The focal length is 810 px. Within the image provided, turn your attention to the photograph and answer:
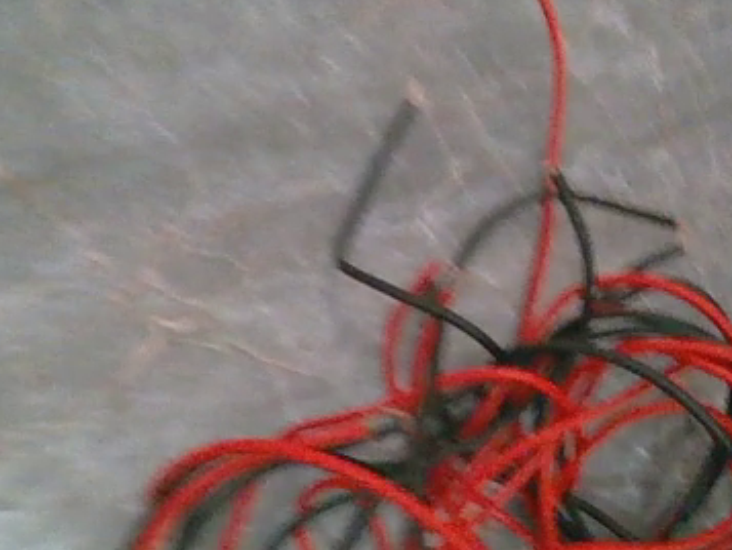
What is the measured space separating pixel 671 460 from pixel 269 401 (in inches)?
5.07

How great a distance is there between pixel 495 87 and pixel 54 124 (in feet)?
0.458

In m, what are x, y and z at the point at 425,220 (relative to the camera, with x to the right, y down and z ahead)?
(0.019, -0.017, 0.258)

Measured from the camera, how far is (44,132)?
246mm

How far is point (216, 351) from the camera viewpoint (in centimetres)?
23.6

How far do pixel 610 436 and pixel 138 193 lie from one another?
0.162 m

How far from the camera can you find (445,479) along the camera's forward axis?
0.221m

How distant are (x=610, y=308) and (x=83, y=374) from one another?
15.6 cm

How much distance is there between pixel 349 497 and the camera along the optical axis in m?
0.229

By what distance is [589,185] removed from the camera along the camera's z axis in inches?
10.68

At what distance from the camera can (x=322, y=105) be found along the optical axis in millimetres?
263

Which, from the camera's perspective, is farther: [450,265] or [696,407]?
[450,265]

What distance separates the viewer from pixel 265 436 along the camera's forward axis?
231 millimetres

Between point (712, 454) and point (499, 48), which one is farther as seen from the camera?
point (499, 48)

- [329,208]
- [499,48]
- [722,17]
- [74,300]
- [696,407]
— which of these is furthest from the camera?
[722,17]

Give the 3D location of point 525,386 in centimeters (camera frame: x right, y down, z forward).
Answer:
(4.6, 3.2, 22.7)

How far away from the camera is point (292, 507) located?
22.7 cm

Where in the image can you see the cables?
(519, 464)
